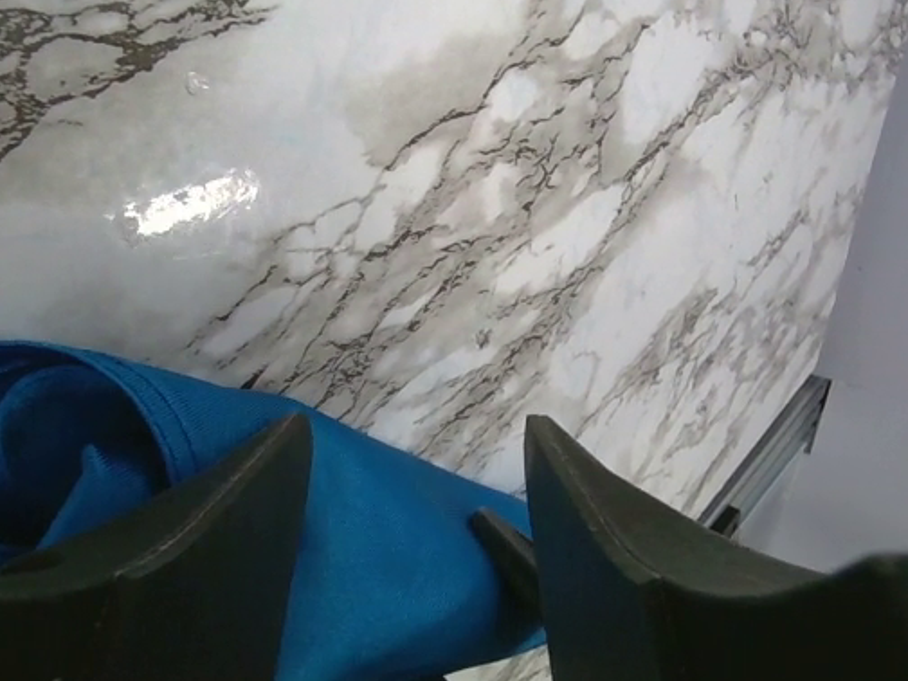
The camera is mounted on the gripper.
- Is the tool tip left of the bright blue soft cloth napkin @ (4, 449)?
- No.
